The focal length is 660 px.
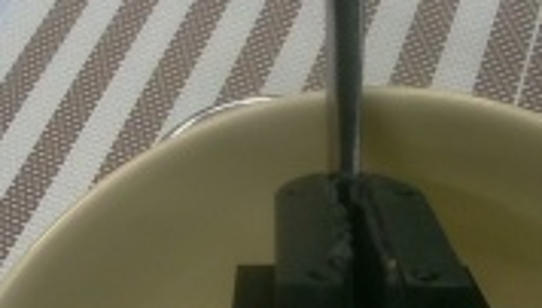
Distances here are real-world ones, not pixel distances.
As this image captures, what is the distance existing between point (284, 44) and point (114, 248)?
0.360ft

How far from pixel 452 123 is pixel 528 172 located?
0.01m

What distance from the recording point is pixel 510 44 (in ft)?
0.62

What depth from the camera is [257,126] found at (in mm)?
106

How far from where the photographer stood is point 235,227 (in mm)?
100

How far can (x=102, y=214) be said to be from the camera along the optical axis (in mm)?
103

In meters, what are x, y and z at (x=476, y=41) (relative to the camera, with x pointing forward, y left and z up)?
(0.192, -0.060, 0.032)

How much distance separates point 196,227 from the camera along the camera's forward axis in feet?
0.37

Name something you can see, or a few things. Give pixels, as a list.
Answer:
- spoon (339,1)

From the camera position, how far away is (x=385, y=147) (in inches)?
3.58

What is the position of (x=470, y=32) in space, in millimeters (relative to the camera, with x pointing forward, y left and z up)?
(194, -58, 35)

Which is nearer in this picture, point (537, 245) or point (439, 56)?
point (537, 245)

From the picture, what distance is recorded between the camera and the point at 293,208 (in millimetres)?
90

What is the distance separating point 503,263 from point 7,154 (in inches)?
5.69

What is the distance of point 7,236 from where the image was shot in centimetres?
18.0

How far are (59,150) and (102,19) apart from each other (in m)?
0.05

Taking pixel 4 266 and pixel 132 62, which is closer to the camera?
pixel 4 266

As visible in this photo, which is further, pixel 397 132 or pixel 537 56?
pixel 537 56
